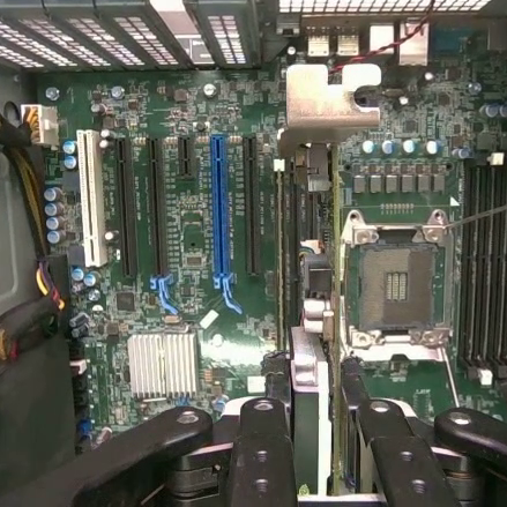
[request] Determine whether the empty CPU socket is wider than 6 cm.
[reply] No
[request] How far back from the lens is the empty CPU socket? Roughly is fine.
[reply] Around 30 cm
